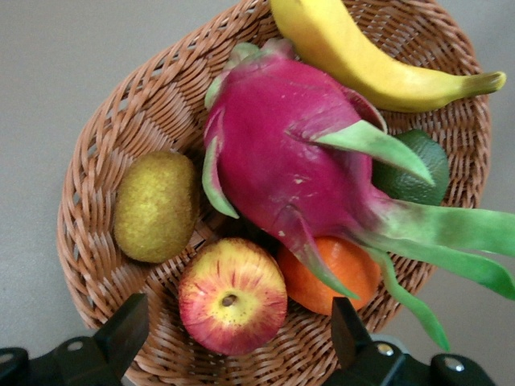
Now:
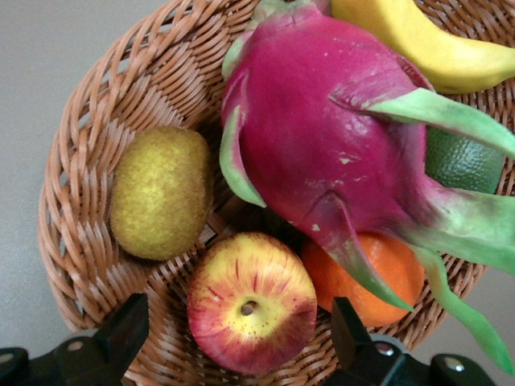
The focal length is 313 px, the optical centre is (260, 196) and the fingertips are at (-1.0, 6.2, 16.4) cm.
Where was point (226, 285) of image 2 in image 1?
[209, 281]
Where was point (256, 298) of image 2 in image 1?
[235, 292]
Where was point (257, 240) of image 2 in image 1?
[236, 244]
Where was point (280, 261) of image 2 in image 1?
[254, 261]
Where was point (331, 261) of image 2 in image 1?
[298, 261]
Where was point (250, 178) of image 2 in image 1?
[226, 195]
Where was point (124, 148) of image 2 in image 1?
[124, 171]
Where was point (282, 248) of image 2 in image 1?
[257, 251]
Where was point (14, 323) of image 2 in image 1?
[33, 319]
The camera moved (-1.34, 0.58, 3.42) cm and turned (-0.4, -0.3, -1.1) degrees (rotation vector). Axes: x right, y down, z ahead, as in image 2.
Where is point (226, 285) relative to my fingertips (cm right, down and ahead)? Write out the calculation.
Match in image 1: (209, 281)
Lens distortion: small
With the camera's turn undone = (209, 281) rotated by (0.4, 0.3, 1.1) degrees = (209, 278)
Shift in x = 209 - 226 = -17 px
Pixels from centre = 209 - 260 = -51 px
Depth = (focal length * move right - pixels from centre * move ahead) / shift = (313 * (-1.34) - (-51) * 3.42) / (-17) = (-419.42 - (-174.42)) / (-17) = -245 / (-17) = 14.4 cm
Right of the camera = (x - centre x) * depth / focal length = (226 - 260) * 14.4 / 313 = -1.6 cm
Down from the camera = (y - centre y) * depth / focal length = (285 - 196) * 14.4 / 313 = 4.1 cm
Offset = (right, down, depth) - fingertips = (-1.6, 4.1, 14.4) - (-1.0, 6.2, 16.4) = (-0.6, -2.1, -2.0) cm
Between the fingers? no
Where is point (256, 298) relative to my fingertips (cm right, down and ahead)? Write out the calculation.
Match in image 1: (235, 292)
Lens distortion: small
With the camera's turn undone = (235, 292) rotated by (0.4, 0.3, 1.1) degrees = (235, 289)
Shift in x = 235 - 256 = -21 px
Pixels from centre = 235 - 260 = -25 px
Depth = (focal length * move right - pixels from centre * move ahead) / shift = (313 * (-1.34) - (-25) * 3.42) / (-21) = (-419.42 - (-85.5)) / (-21) = -333.92 / (-21) = 15.9 cm
Right of the camera = (x - centre x) * depth / focal length = (256 - 260) * 15.9 / 313 = -0.2 cm
Down from the camera = (y - centre y) * depth / focal length = (298 - 196) * 15.9 / 313 = 5.2 cm
Offset = (right, down, depth) - fingertips = (-0.2, 5.2, 15.9) - (-1.0, 6.2, 16.4) = (0.8, -1.0, -0.5) cm
Between the fingers? maybe
